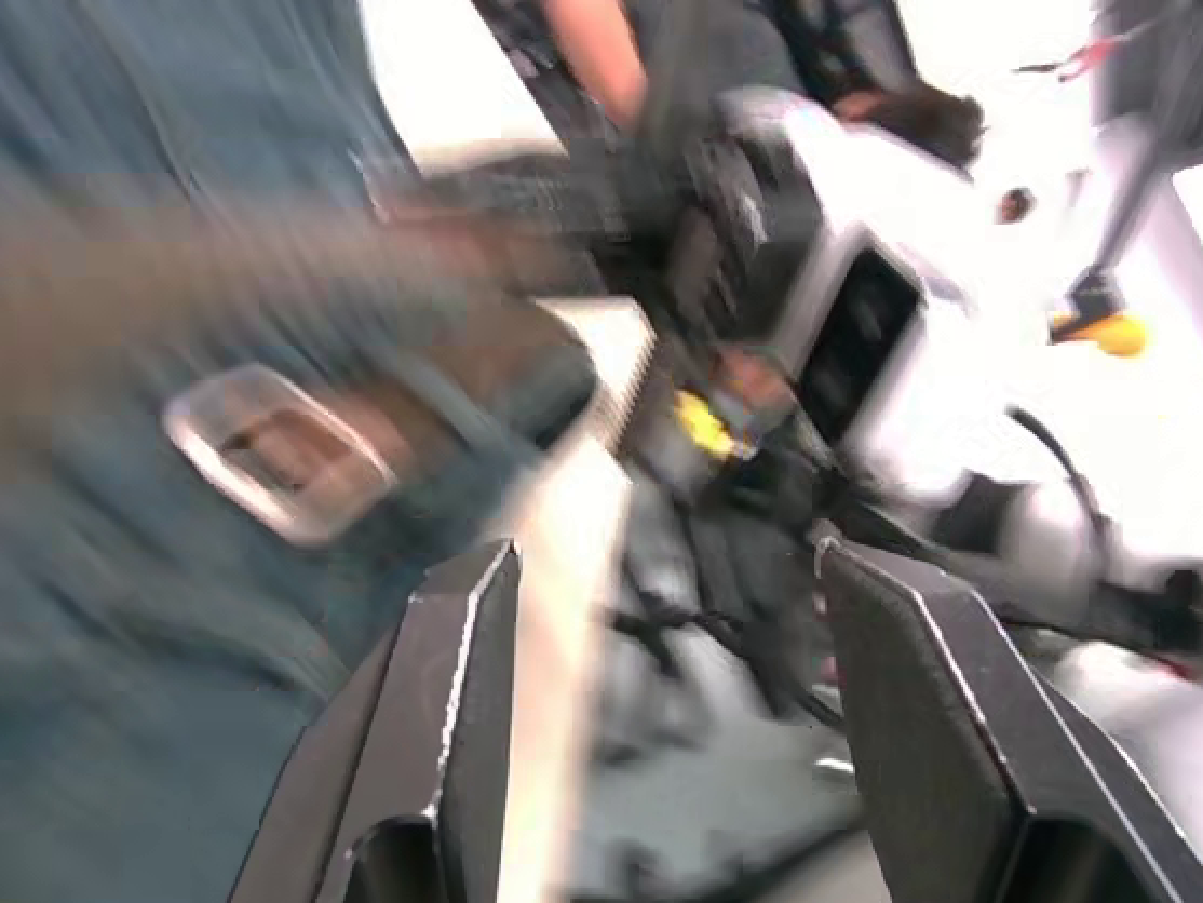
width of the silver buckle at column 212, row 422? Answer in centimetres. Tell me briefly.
Measured across, the silver buckle at column 212, row 422 comes to 5.5 centimetres.
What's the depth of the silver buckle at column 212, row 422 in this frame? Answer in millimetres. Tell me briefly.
The distance between the lens and the silver buckle at column 212, row 422 is 217 millimetres.
